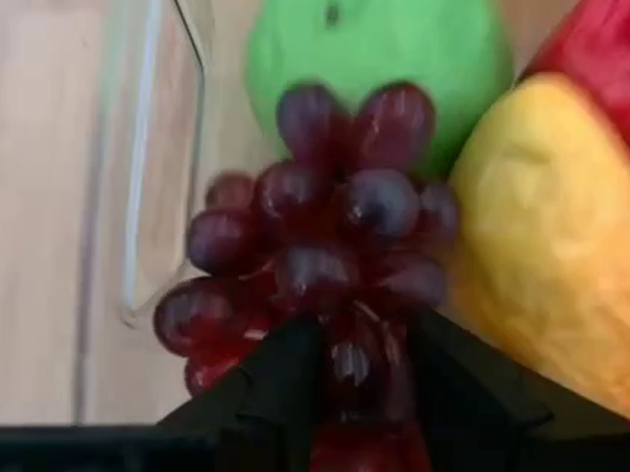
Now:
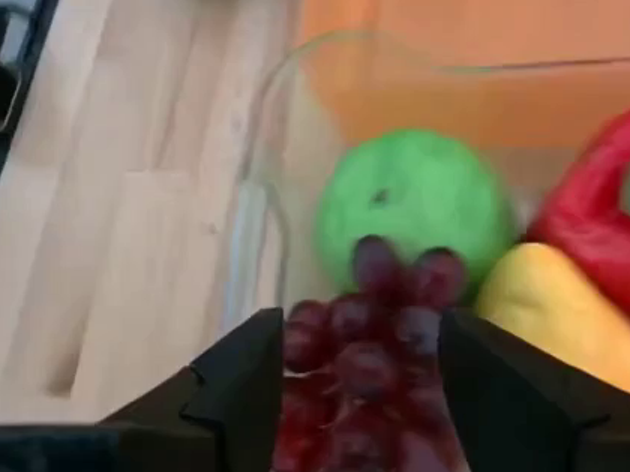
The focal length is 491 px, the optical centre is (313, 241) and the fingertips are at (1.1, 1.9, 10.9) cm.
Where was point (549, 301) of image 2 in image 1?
[559, 155]
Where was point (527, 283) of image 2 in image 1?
[530, 131]
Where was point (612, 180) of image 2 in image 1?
out of view
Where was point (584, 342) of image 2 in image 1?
[599, 209]
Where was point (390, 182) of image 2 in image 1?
out of view
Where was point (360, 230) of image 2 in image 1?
[304, 64]
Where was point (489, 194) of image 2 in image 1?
[483, 8]
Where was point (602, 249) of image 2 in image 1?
out of view
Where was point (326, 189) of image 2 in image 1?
[265, 7]
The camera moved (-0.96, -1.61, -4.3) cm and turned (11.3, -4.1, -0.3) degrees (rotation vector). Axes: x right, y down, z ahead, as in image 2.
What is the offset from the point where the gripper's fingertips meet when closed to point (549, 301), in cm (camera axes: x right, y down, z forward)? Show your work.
Same point in image 1: (559, 155)
Lens distortion: small
Without the rotation = (559, 155) rotated by (-11.3, 4.1, 0.3) degrees = (601, 253)
Shift in x = 601 - 549 = 52 px
Pixels from centre = 601 - 313 = 288 px
Depth = (focal length * move right - pixels from centre * move ahead) / shift = (491 * (-0.96) - 288 * (-4.3)) / 52 = (-471.36 - (-1238.4)) / 52 = 767.04 / 52 = 14.8 cm
Right of the camera = (x - centre x) * depth / focal length = (549 - 313) * 14.8 / 491 = 7.1 cm
Down from the camera = (y - centre y) * depth / focal length = (301 - 241) * 14.8 / 491 = 1.8 cm
From the fingertips = (right, down, depth) - fingertips = (7.1, 1.8, 14.8) - (1.1, 1.9, 10.9) = (6.0, -0.1, 3.9) cm
If I closed now, would that point be between the fingertips? no
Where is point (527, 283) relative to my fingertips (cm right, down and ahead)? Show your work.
Same point in image 1: (530, 131)
Lens distortion: small
Without the rotation = (530, 131) rotated by (-11.3, 4.1, 0.3) degrees = (568, 229)
Shift in y = 229 - 283 = -54 px
Pixels from centre = 229 - 241 = -12 px
Depth = (focal length * move down - pixels from centre * move ahead) / shift = (491 * (-1.61) - (-12) * (-4.3)) / (-54) = (-790.51 - 51.6) / (-54) = -842.11 / (-54) = 15.6 cm
Right of the camera = (x - centre x) * depth / focal length = (527 - 313) * 15.6 / 491 = 6.8 cm
Down from the camera = (y - centre y) * depth / focal length = (283 - 241) * 15.6 / 491 = 1.3 cm
From the fingertips = (right, down, depth) - fingertips = (6.8, 1.3, 15.6) - (1.1, 1.9, 10.9) = (5.7, -0.6, 4.7) cm
If I closed now, would that point be between the fingertips? no
